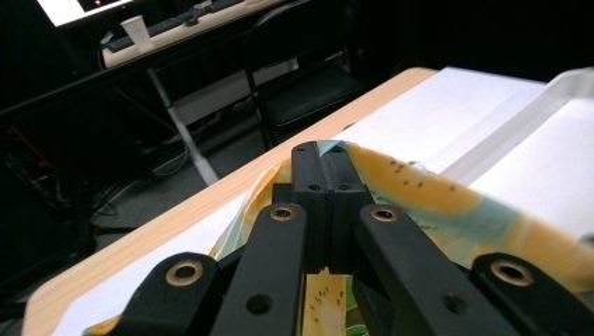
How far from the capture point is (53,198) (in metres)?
1.565

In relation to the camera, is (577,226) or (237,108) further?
(237,108)

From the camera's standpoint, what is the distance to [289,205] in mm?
81

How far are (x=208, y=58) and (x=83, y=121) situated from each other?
721 mm

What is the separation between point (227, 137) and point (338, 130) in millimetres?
1578

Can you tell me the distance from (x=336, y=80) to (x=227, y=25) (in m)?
0.459

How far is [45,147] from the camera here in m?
1.655

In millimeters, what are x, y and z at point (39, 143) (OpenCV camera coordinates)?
(-1390, -134, 1629)

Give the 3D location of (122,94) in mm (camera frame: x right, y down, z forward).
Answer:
(-945, -399, 1636)

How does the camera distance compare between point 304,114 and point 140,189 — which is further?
point 140,189

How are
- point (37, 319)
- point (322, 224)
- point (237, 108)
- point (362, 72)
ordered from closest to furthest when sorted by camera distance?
point (322, 224)
point (37, 319)
point (362, 72)
point (237, 108)

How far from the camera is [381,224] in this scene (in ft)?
0.237

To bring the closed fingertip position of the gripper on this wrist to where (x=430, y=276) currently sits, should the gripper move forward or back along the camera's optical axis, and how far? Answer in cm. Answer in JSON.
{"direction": "back", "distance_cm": 5.6}

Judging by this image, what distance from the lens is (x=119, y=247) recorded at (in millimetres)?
452

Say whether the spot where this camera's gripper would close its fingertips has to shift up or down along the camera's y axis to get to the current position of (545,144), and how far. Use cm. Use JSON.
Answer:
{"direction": "up", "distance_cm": 3.0}

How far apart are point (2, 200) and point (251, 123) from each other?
4.306ft

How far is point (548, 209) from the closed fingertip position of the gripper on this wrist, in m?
0.310

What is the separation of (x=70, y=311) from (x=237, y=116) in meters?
1.957

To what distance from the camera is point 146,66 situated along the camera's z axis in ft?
3.130

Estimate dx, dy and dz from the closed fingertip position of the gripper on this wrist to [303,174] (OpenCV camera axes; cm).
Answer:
(-0.8, 0.0, -1.5)

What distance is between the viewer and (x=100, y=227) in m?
1.530

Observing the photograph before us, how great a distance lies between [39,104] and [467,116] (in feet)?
3.476

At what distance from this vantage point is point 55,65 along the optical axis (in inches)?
47.18

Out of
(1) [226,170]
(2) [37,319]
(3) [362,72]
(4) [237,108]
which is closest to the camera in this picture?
(2) [37,319]

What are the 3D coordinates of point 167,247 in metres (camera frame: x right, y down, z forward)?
(-0.171, 0.104, 0.399)

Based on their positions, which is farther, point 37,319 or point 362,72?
point 362,72

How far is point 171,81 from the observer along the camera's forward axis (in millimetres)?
1618
